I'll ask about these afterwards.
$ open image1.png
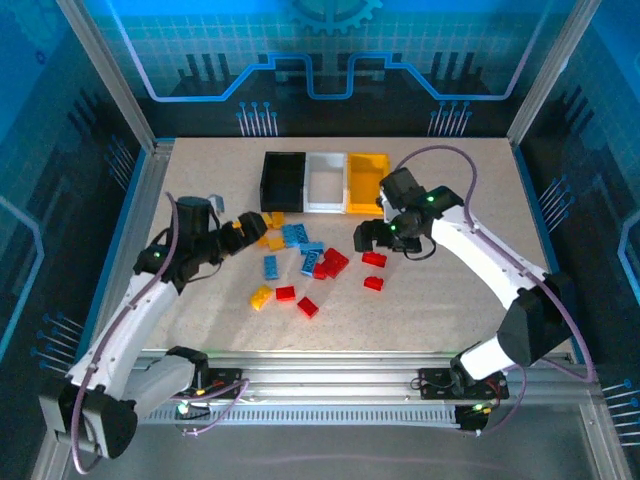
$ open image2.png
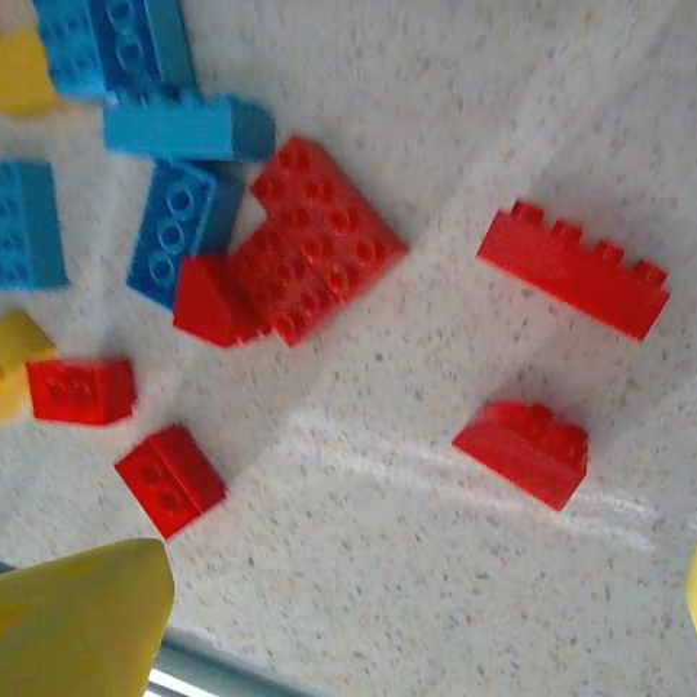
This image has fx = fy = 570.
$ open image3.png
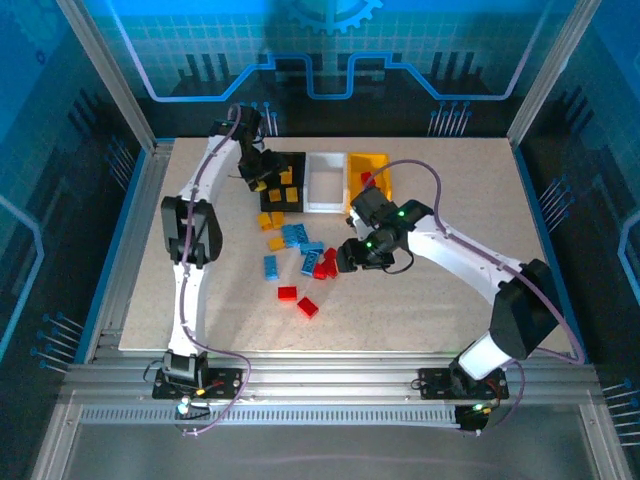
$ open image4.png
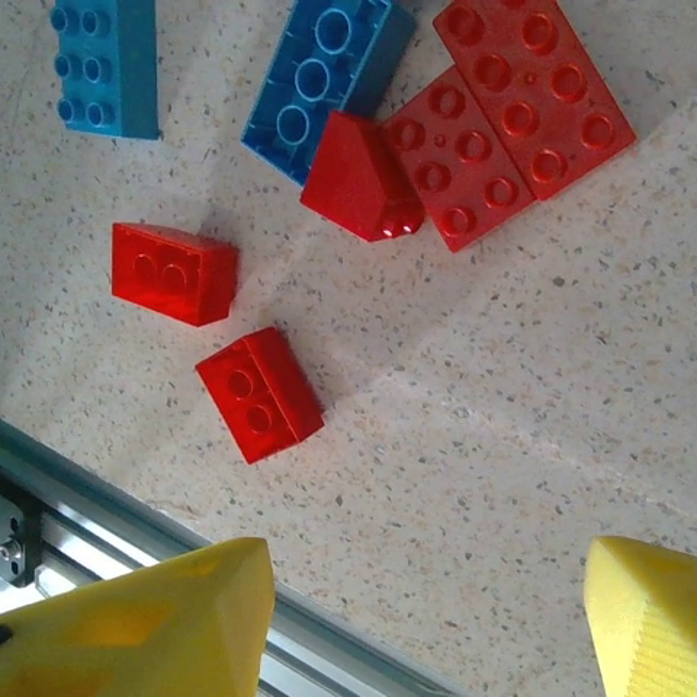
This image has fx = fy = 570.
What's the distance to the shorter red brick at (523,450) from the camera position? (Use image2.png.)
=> 20.9 centimeters
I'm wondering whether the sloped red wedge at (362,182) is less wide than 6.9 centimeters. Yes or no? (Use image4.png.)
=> Yes
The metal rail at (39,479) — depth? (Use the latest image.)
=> 34.2 centimeters
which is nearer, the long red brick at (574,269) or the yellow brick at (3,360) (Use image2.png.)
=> The long red brick
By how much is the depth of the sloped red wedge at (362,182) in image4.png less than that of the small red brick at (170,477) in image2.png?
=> 10.0 centimeters
